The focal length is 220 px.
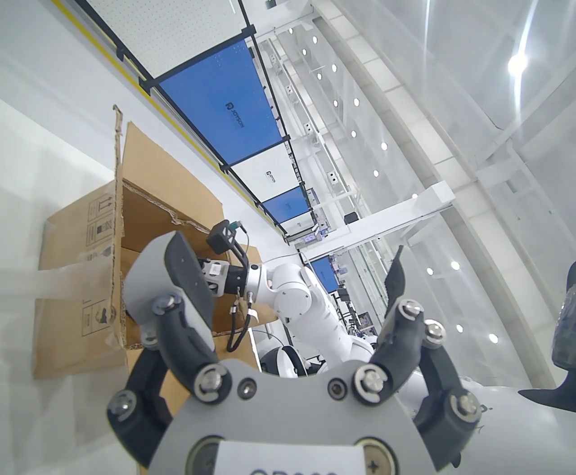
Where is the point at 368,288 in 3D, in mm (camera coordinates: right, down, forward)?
(2351, 1578, 6734)

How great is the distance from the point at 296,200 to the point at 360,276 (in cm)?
358.5

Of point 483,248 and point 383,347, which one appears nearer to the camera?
point 383,347

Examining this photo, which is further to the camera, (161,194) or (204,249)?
(204,249)

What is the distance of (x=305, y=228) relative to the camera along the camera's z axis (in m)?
5.99

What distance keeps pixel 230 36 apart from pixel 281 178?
7.278 feet

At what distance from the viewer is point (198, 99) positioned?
2.22 meters

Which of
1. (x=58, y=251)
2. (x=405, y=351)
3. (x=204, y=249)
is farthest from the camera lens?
(x=204, y=249)

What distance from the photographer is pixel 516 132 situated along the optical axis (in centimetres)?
334.3

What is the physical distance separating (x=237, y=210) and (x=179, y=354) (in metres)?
3.32

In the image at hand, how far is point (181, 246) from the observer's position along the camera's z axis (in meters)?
0.11

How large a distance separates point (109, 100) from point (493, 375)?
7.96 m

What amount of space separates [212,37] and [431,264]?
6.44 m

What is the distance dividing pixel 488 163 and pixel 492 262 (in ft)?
6.62

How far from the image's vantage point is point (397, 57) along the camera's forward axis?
4921 millimetres

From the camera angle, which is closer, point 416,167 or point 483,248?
point 483,248

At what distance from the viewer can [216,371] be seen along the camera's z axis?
0.06 m

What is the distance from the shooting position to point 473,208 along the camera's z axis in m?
4.41

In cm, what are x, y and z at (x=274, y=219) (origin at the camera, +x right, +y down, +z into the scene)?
(-43.1, -43.9, 507.5)

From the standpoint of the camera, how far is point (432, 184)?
4.98 m

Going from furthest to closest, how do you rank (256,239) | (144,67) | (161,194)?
1. (256,239)
2. (144,67)
3. (161,194)

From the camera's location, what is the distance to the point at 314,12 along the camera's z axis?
6168 mm

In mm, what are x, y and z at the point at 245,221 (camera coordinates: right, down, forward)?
(-750, -254, 3420)
